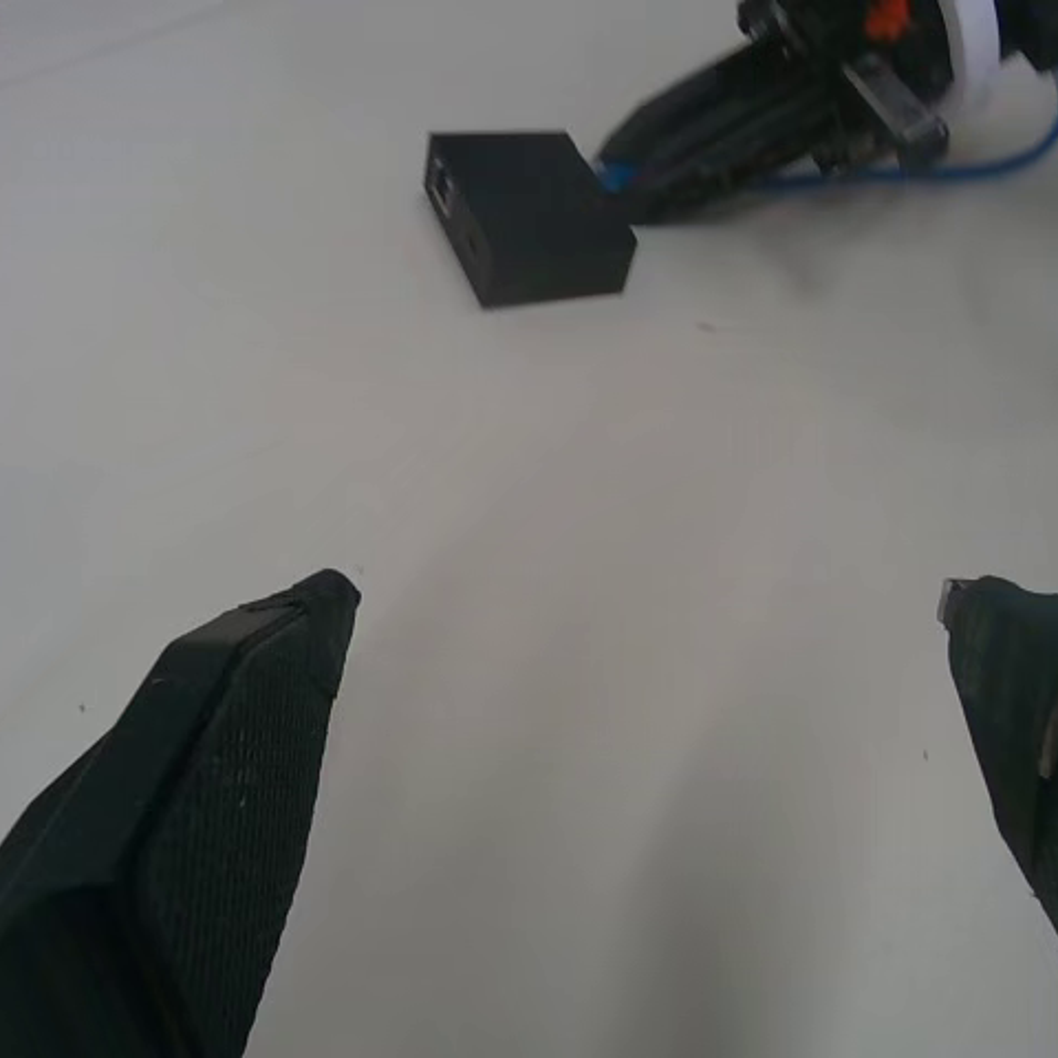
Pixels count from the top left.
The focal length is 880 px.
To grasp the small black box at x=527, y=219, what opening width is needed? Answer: Just about 4.9 centimeters.
